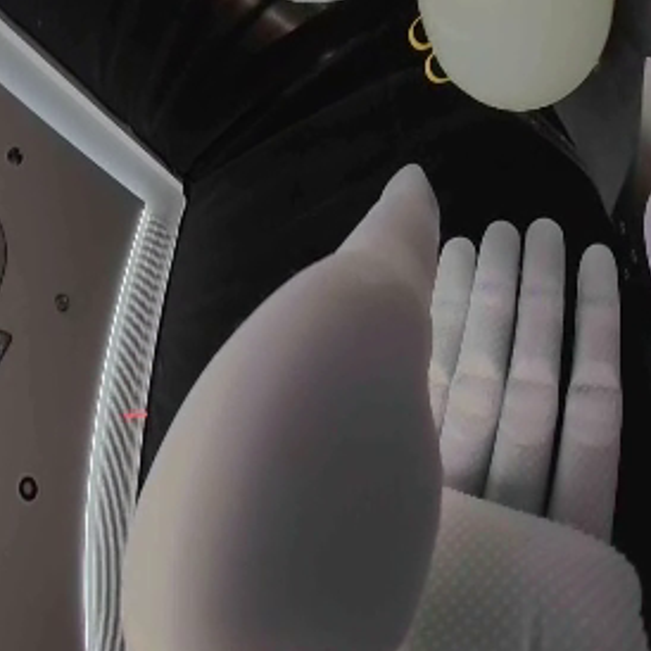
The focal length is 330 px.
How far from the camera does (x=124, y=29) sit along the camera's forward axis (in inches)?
40.82

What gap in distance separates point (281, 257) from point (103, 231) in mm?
957

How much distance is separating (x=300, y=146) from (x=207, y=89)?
0.581 m

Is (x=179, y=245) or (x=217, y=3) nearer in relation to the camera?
(x=217, y=3)

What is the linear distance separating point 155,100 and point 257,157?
0.628 metres

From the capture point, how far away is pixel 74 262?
1.169 m

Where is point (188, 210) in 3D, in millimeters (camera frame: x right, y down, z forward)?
(-751, -498, 1637)

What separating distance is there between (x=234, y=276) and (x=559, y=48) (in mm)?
1139

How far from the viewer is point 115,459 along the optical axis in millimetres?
1152

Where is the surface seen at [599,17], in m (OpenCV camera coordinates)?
(0.189, -0.178, 0.132)

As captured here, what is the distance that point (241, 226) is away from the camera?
1.257 meters

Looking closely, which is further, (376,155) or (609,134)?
(376,155)

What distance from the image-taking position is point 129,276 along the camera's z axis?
4.550 ft

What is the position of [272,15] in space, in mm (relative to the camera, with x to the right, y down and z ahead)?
(-240, -994, 1062)

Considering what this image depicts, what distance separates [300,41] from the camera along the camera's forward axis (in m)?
1.145

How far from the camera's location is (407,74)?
0.982 m

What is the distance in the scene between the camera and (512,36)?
16.1 cm

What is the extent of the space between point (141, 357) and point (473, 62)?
1532mm

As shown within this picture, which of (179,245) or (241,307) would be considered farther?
(179,245)

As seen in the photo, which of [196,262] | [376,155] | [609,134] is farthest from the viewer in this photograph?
[196,262]

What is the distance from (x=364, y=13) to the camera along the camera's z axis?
101.9 cm

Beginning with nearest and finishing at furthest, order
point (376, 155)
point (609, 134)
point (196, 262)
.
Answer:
point (609, 134), point (376, 155), point (196, 262)

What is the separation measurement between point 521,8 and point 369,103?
1.013 metres
